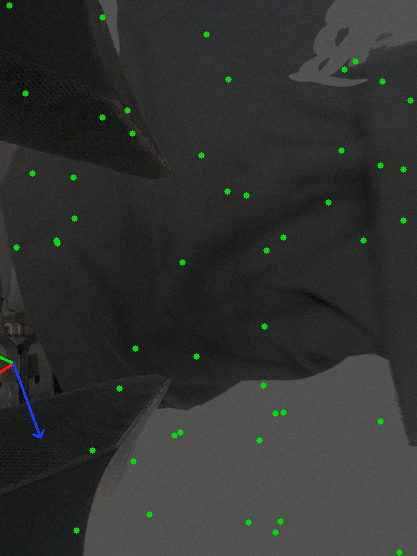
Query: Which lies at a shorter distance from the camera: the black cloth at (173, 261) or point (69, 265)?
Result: The black cloth at (173, 261)
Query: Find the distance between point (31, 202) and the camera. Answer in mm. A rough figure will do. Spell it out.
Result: Two hundred seventy millimetres
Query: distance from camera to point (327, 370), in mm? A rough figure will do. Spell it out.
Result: One hundred fifty-five millimetres
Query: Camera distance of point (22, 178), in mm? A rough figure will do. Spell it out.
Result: Two hundred eighty-one millimetres
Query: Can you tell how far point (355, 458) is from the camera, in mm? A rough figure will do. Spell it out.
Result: One hundred forty-five millimetres
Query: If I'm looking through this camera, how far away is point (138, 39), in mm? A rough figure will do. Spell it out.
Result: Two hundred forty-six millimetres
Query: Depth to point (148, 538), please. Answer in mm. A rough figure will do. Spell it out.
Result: One hundred eighty millimetres
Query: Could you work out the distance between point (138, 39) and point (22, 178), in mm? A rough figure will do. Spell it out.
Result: One hundred forty-two millimetres
